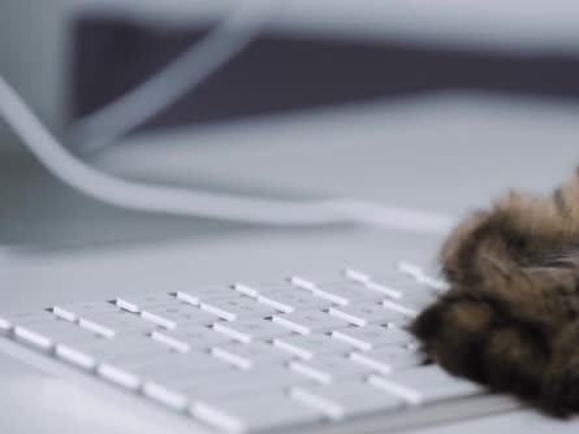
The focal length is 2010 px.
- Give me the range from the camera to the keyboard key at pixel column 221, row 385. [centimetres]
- Approx. 40.3 centimeters.
